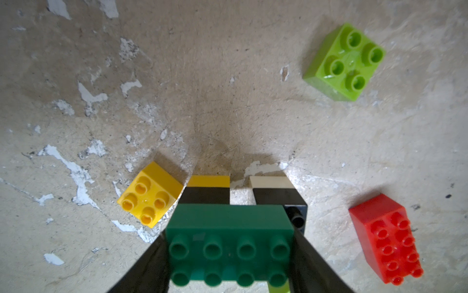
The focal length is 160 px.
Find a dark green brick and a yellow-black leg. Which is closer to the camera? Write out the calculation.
Dark green brick: pixel (227, 243), depth: about 7.6 cm
Yellow-black leg: pixel (206, 193), depth: about 10.8 cm
Depths: 7.6 < 10.8
Closer to the camera: dark green brick
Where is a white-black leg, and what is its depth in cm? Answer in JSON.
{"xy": [276, 197], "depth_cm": 10.8}
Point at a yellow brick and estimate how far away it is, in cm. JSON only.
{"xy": [149, 193], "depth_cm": 11.8}
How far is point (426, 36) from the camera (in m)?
0.115
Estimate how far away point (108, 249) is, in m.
0.152
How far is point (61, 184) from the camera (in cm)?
13.7
